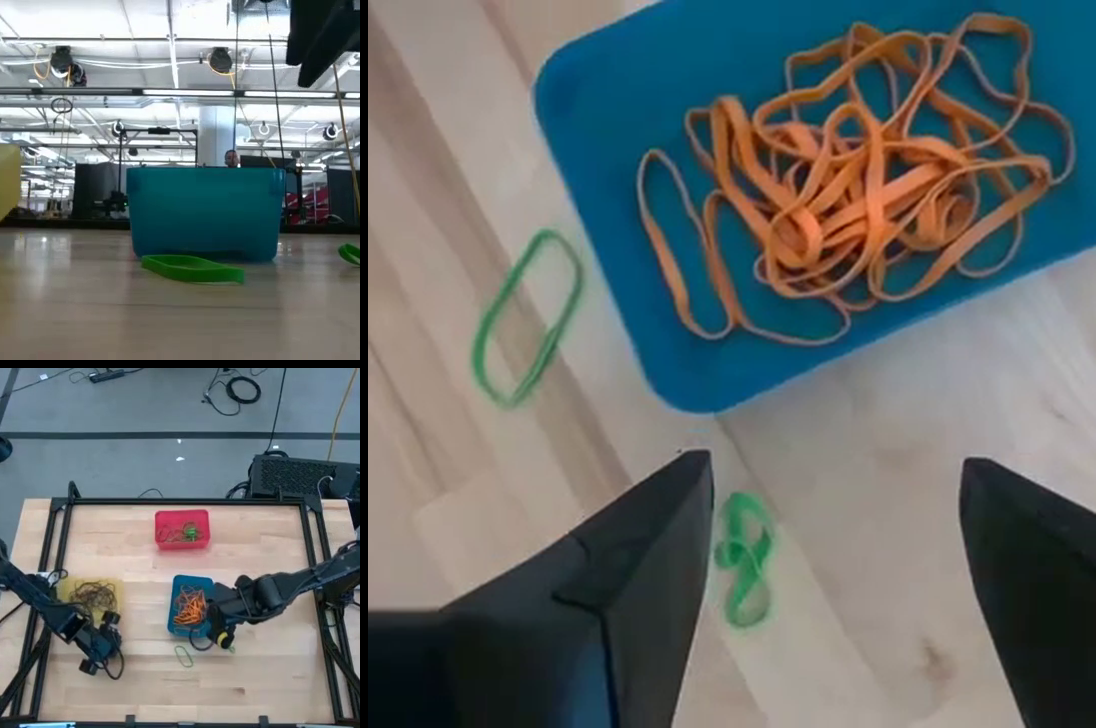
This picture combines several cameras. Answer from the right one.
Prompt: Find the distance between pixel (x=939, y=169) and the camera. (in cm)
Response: Pixel (x=939, y=169) sits about 23.7 centimeters away.

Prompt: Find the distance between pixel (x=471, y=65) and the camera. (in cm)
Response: 28.9 centimeters, roughly.

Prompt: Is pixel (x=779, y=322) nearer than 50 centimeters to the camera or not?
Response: yes

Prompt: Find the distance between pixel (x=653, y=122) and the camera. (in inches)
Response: Approximately 10.3 inches.

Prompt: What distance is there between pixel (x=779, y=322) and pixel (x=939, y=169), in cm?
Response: ~8.4 centimeters

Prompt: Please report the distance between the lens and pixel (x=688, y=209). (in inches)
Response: Around 10.5 inches.

